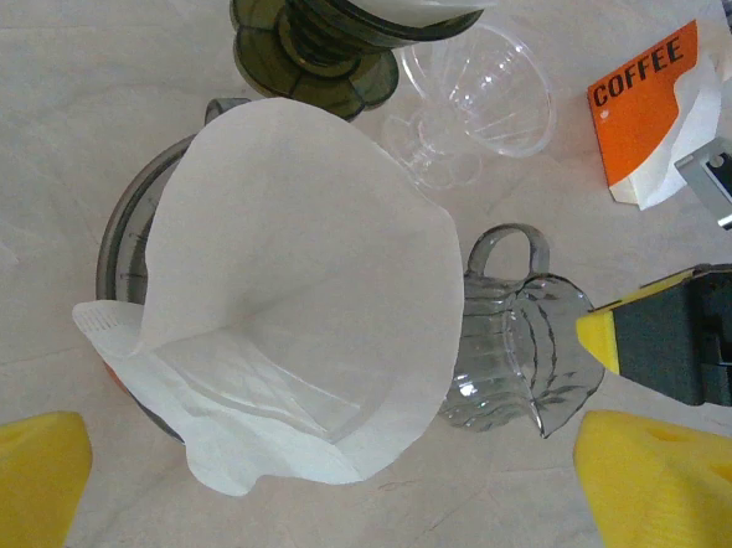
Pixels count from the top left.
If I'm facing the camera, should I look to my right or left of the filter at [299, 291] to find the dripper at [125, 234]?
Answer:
Right
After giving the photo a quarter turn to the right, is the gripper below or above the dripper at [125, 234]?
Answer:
Below
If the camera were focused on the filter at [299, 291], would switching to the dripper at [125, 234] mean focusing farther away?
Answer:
No
